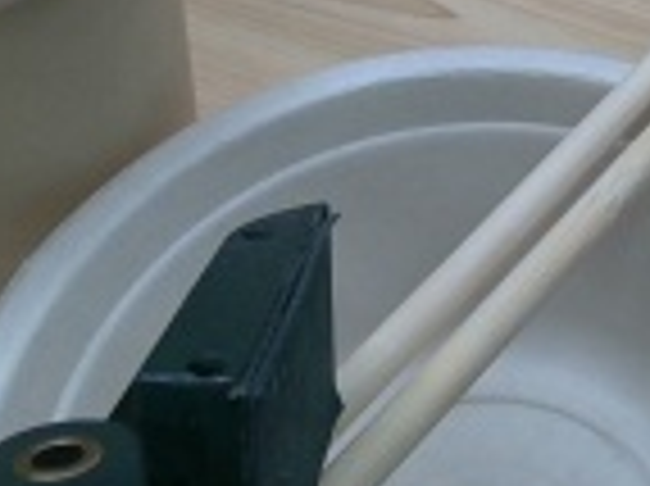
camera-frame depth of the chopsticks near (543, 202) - 5 inches
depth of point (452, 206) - 6 inches
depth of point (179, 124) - 6 inches
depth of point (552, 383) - 6 inches
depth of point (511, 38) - 9 inches
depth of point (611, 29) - 9 inches
